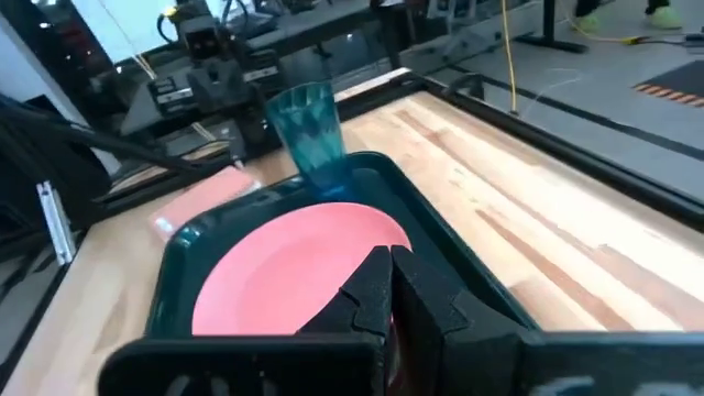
pixel (622, 72) distance to camera	2.394 meters
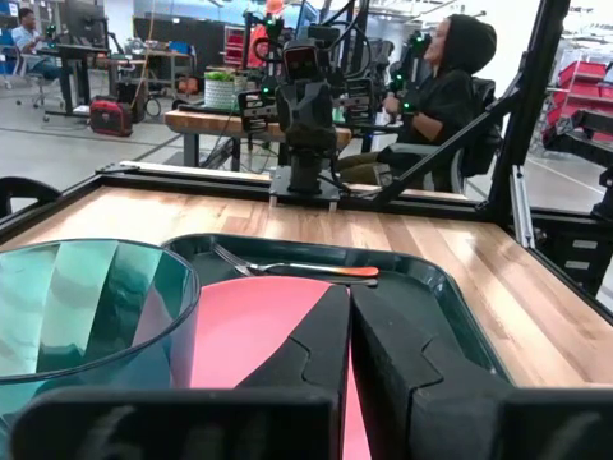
pixel (604, 355) distance to camera	0.411 meters
